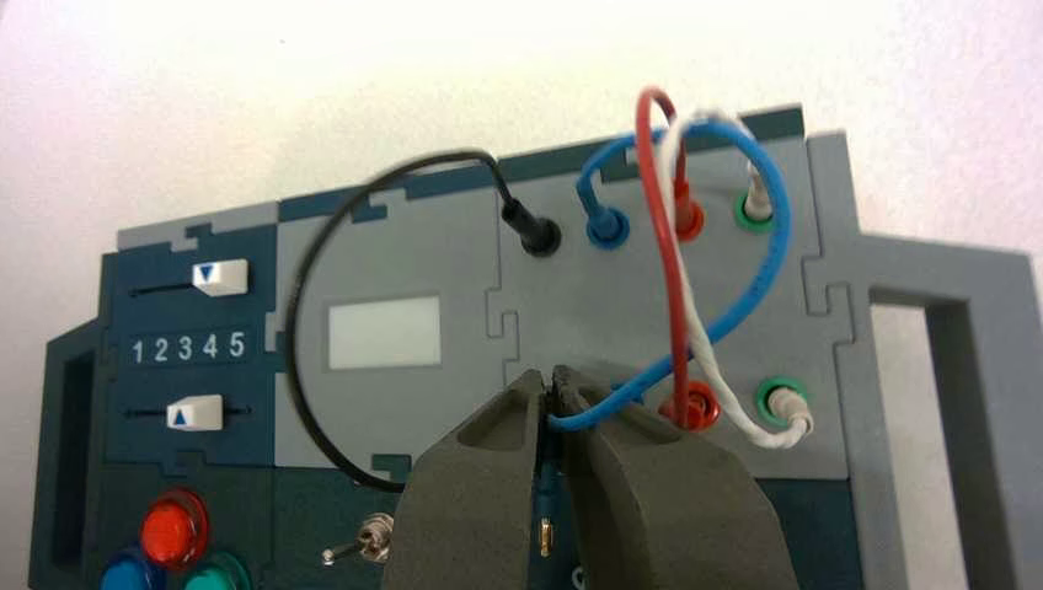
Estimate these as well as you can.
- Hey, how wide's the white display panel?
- approx. 25 millimetres
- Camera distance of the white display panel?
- approx. 197 millimetres
